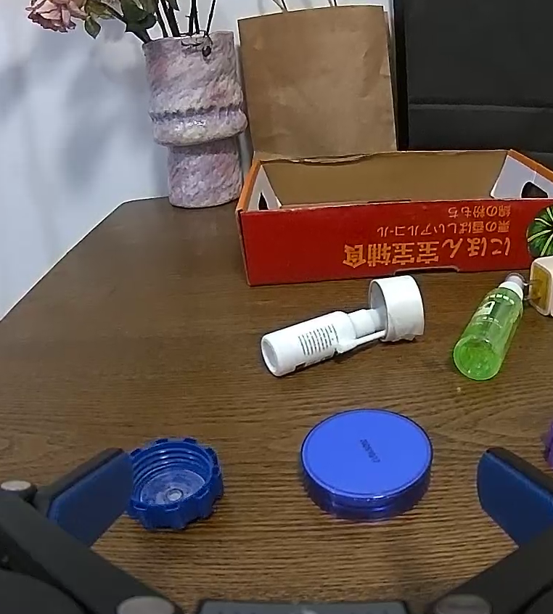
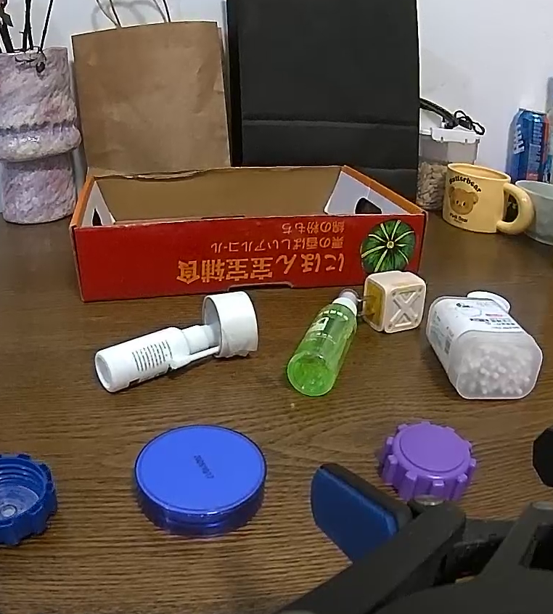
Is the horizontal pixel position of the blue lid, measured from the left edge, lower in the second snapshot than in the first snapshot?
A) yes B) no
A)
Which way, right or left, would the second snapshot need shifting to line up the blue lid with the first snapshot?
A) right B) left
A)
